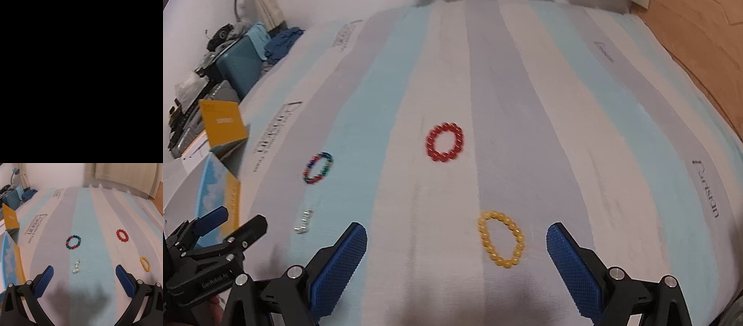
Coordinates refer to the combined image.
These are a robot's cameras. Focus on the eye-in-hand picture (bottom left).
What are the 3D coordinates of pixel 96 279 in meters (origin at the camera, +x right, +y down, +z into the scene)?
(0.045, 0.109, 0.218)

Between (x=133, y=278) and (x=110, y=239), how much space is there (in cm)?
27.0

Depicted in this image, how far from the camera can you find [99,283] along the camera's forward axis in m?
0.211

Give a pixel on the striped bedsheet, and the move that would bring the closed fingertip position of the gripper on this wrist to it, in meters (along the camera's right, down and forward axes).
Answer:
(97, 215), offset (0.094, -0.215, 0.315)

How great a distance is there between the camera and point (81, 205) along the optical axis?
1.729 feet

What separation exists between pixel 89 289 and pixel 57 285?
99 millimetres

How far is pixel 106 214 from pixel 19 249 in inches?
21.14

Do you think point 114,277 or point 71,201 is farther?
point 71,201

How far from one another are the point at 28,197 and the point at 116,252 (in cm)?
114.4

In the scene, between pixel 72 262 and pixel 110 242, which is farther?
pixel 110 242

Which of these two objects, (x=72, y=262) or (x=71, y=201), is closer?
(x=72, y=262)

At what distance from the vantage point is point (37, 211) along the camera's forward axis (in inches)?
19.76

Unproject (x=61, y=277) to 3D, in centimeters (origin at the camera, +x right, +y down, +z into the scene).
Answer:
(-6.2, 10.3, 22.0)

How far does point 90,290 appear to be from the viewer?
0.198m

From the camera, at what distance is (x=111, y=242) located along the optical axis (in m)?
0.308

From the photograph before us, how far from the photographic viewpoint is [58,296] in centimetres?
18.4

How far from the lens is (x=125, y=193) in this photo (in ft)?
2.610

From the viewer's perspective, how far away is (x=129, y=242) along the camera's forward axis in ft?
1.025
